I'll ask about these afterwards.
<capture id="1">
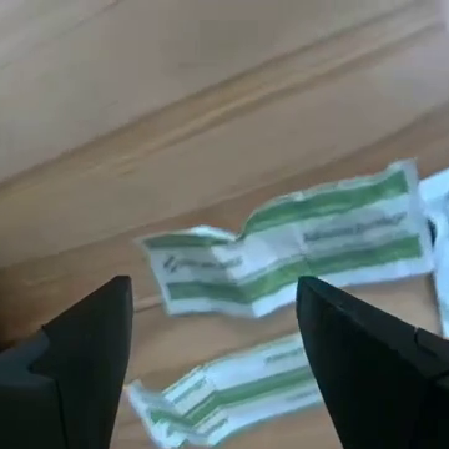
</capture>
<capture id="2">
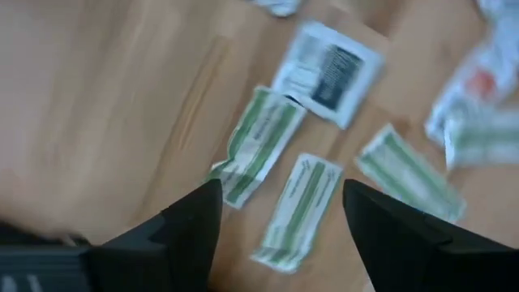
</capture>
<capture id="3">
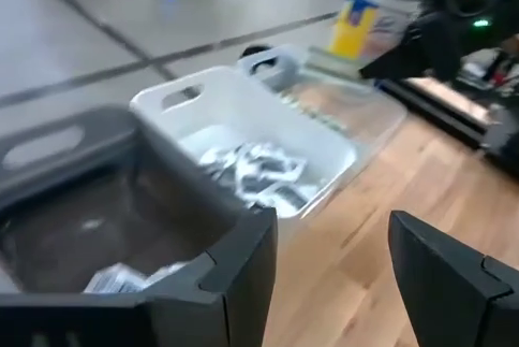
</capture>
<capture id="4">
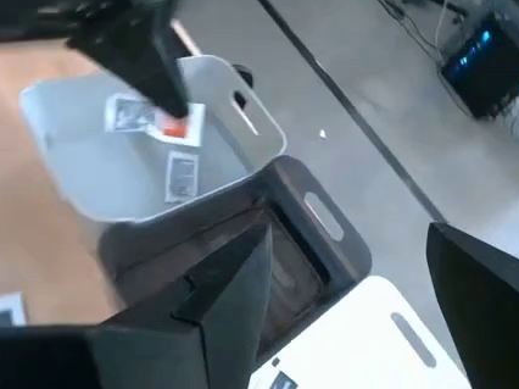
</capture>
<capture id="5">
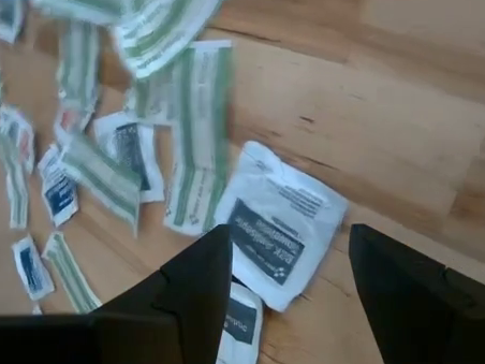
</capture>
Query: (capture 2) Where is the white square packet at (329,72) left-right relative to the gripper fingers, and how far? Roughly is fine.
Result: Right by 0.03m
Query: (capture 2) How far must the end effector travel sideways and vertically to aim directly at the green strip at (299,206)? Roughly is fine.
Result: Right by 0.02m, down by 0.04m
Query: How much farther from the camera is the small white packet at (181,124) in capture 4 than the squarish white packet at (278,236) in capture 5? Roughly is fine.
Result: 0.14m
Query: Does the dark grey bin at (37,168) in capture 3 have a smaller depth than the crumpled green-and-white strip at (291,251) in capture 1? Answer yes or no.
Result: No
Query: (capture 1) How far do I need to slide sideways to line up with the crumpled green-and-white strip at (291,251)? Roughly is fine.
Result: Right by 0.02m
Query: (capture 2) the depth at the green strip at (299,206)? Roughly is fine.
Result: About 0.18m
